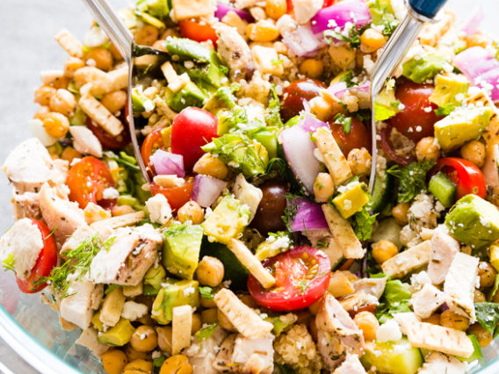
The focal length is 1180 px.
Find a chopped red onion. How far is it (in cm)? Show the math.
Pixel: (301, 155)
Opposite edges: (290, 126), (313, 190)
Size in pixels = √((313 − 290)² + (190 − 126)²) = 68 px
Real size ≈ 2.5 cm
Depth = focal length × real size ÷ size in pixels = 1180 × 2.5 ÷ 68 = 43.4 cm
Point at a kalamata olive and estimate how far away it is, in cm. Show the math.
Pixel: (271, 208)
Opposite edges: (263, 235), (278, 181)
Size in pixels = √((278 − 263)² + (235 − 181)²) = 56 px
Real size ≈ 2.1 cm
Depth = focal length × real size ÷ size in pixels = 1180 × 2.1 ÷ 56 = 44.2 cm
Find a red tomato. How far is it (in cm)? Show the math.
Pixel: (292, 279)
Opposite edges: (255, 300), (329, 259)
Size in pixels = √((329 − 255)² + (300 − 259)²) = 85 px
Real size ≈ 3.1 cm
Depth = focal length × real size ÷ size in pixels = 1180 × 3.1 ÷ 85 = 43.0 cm
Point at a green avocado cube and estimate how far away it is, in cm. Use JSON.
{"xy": [477, 222], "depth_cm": 43.3}
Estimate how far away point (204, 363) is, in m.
0.423
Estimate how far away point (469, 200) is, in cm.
43.9
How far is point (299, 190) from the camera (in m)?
0.453
